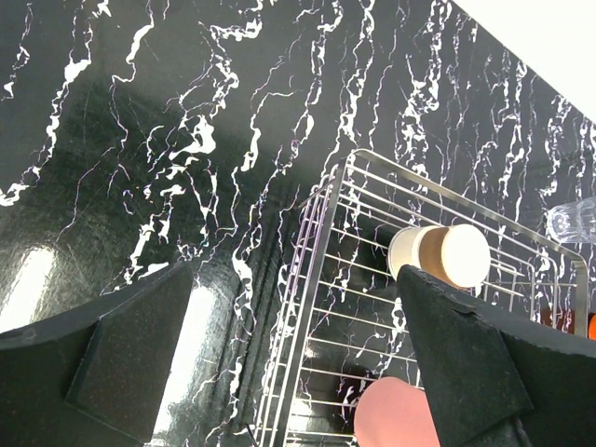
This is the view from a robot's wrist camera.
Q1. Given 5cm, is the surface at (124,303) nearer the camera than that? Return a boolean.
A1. false

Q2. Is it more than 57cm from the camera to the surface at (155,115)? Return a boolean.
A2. false

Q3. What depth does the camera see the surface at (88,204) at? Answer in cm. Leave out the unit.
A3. 32

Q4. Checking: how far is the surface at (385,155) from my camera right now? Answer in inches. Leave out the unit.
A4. 19

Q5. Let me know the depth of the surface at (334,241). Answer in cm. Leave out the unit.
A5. 43

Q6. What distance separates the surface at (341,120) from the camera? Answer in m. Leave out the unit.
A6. 0.46

